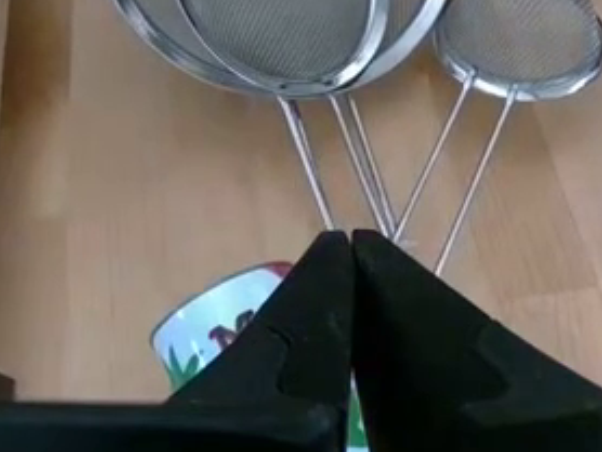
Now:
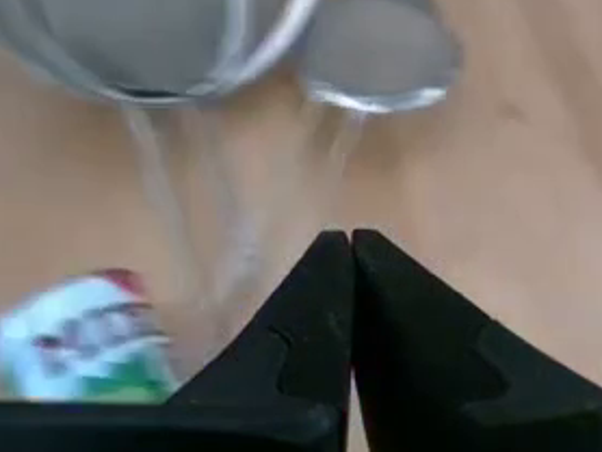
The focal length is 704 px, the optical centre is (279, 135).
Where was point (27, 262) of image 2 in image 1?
[176, 254]
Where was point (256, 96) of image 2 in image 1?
[392, 85]
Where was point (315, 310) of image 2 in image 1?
on the gripper
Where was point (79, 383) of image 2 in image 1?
hidden
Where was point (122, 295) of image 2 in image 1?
hidden
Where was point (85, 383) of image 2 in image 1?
hidden
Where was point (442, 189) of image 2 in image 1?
[593, 177]
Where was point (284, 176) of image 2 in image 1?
[427, 166]
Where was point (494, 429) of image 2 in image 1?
on the gripper
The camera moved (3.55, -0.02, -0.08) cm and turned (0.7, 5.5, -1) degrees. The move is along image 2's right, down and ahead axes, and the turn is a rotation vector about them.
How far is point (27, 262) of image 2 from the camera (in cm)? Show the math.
In image 1: (176, 254)
Lens distortion: small
Corrected for the turn = (176, 254) rotated by (-0.7, -5.5, 1) degrees = (103, 263)
Disparity in x = 103 - 27 = 76 px
Pixels from centre = 103 - 279 = -176 px
Depth = (focal length * move right - pixels from centre * move ahead) / disparity = (704 * 3.55 - (-176) * (-0.08)) / 76 = (2499.2 - 14.08) / 76 = 2485.12 / 76 = 32.7 cm
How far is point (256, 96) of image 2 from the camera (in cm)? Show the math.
In image 1: (392, 85)
Lens distortion: small
Corrected for the turn = (392, 85) rotated by (-0.7, -5.5, 1) degrees = (324, 96)
Disparity in x = 324 - 256 = 68 px
Pixels from centre = 324 - 279 = 45 px
Depth = (focal length * move right - pixels from centre * move ahead) / disparity = (704 * 3.55 - 45 * (-0.08)) / 68 = (2499.2 - (-3.6)) / 68 = 2502.8 / 68 = 36.8 cm
